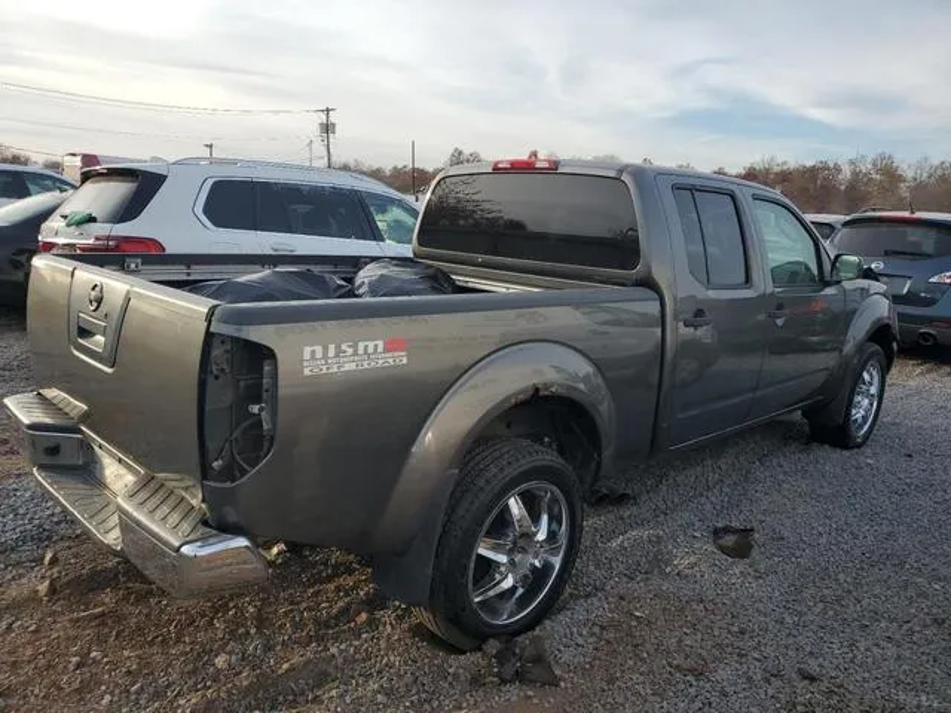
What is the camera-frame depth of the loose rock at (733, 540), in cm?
405.9
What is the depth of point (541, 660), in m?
2.908
